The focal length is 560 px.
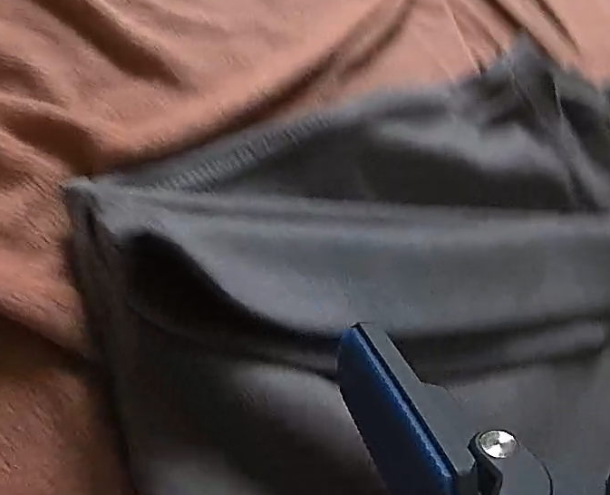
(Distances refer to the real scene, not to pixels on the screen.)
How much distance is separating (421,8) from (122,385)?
0.22 m

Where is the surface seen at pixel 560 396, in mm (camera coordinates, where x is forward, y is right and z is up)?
(177, 92, -53)

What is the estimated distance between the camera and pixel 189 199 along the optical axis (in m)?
0.15

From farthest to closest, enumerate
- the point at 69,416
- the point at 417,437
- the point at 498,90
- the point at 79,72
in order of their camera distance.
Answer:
the point at 498,90, the point at 79,72, the point at 69,416, the point at 417,437

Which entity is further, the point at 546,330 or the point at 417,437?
the point at 546,330

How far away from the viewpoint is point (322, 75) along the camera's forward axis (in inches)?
8.20

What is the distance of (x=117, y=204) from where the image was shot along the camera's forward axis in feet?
0.46

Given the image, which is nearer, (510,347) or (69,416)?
(69,416)

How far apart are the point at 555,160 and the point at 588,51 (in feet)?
0.43

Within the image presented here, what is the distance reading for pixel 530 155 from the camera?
0.699 ft

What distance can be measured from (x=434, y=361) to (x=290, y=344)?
4.9cm

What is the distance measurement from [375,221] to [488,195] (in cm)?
5.5

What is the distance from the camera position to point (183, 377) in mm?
135

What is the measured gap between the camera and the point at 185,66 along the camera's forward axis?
0.19m

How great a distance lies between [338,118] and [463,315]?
0.08m

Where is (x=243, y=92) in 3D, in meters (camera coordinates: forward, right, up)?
(0.187, -0.020, 0.053)

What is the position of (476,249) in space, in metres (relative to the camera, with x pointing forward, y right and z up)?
(0.180, 0.057, -0.002)

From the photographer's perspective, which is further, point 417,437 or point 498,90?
point 498,90

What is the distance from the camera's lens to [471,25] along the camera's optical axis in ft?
0.87

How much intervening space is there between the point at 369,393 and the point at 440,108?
14.0 cm

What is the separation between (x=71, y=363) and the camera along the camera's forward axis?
0.13m

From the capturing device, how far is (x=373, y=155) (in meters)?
0.19

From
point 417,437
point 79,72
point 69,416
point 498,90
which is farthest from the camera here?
point 498,90
